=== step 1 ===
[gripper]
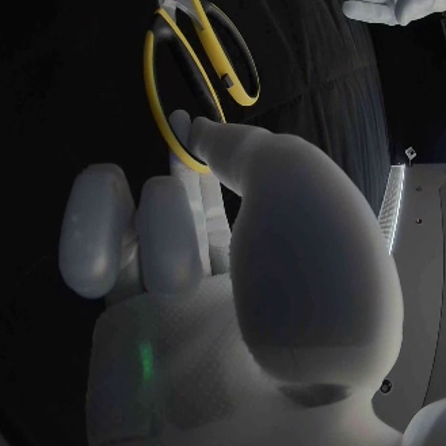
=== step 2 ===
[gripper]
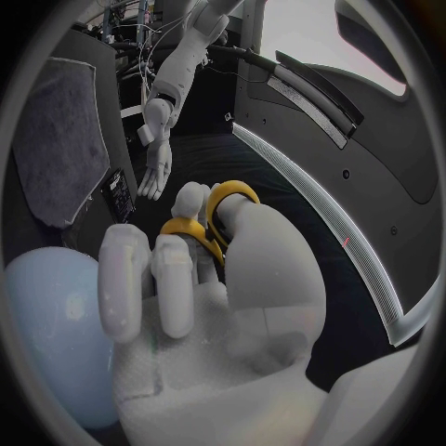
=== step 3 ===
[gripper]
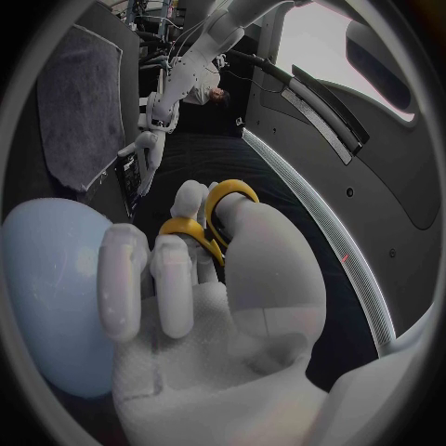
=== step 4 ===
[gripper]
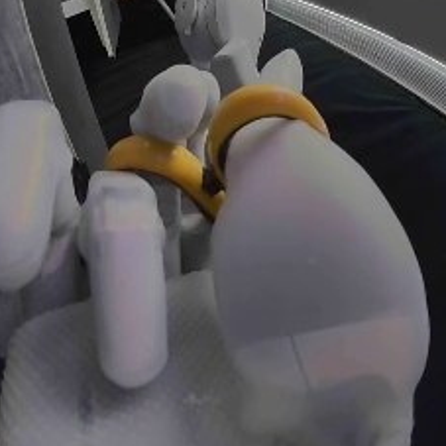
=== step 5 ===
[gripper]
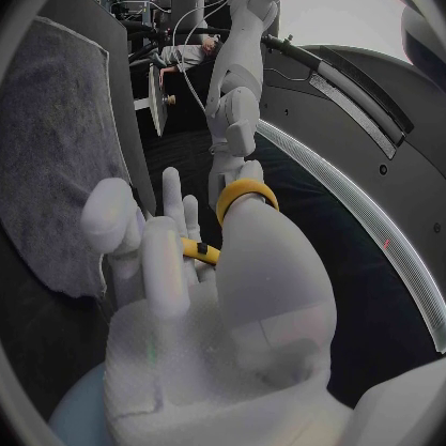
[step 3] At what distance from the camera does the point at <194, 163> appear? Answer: About 59.3 inches
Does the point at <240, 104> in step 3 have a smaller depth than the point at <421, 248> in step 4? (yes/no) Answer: No
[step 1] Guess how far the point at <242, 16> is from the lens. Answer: About 16.9 inches
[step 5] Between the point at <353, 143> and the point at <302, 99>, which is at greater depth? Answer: The point at <302, 99>
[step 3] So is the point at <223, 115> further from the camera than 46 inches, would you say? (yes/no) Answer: Yes
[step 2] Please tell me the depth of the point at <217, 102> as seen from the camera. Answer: About 87.4 inches
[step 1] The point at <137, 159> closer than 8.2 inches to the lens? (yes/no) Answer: No
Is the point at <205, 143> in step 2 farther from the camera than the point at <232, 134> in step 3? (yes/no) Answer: No
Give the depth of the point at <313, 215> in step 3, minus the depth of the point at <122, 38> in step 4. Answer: -35.3 inches
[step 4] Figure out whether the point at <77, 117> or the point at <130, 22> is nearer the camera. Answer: The point at <77, 117>
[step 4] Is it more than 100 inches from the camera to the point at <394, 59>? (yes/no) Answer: No
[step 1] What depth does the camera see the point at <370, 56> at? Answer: About 48.3 inches
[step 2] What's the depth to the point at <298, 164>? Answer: About 53.3 inches
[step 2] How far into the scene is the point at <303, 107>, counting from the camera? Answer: About 12.4 inches
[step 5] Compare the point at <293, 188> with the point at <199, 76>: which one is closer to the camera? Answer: The point at <293, 188>
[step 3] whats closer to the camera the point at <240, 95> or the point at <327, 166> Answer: The point at <327, 166>
